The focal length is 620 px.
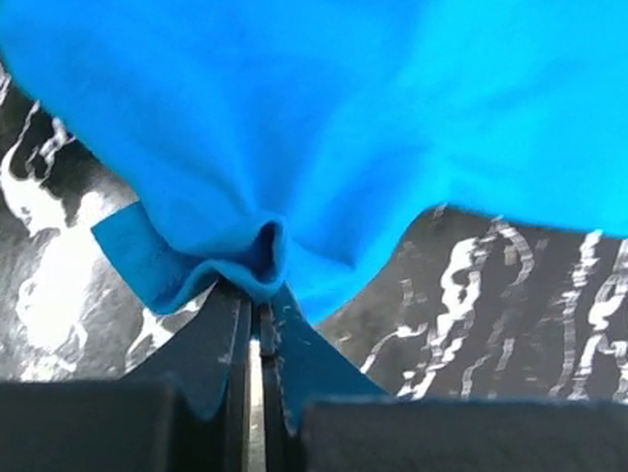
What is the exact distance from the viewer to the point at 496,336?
0.361 m

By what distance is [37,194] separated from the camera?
21.7cm

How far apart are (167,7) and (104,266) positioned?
101 millimetres

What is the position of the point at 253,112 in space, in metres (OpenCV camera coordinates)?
(-0.024, -0.048, 0.238)

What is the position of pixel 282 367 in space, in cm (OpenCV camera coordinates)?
(-0.5, 1.9, 8.9)

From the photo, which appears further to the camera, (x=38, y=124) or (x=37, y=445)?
(x=38, y=124)

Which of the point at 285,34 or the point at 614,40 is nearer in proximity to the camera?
the point at 285,34

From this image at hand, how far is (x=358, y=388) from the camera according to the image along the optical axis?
0.083m

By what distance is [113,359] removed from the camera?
0.247 meters

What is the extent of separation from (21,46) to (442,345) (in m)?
0.251

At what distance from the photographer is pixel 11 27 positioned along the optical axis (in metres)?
0.190

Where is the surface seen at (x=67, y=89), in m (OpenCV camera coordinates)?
(-0.082, -0.049, 0.198)

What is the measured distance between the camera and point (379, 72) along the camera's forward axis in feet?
0.876

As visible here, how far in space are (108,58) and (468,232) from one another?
0.676 ft

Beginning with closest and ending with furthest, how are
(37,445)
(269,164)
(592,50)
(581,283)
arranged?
(37,445) → (269,164) → (592,50) → (581,283)

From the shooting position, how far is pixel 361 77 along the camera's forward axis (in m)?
0.263

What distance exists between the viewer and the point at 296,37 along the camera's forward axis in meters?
0.244

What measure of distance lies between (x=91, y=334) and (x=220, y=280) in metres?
0.126

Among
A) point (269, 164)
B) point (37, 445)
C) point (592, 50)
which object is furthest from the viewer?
point (592, 50)

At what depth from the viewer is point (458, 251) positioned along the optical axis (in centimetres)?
33.0

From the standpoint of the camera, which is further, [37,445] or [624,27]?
[624,27]

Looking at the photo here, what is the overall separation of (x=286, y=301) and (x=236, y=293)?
0.037ft

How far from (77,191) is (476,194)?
192 mm
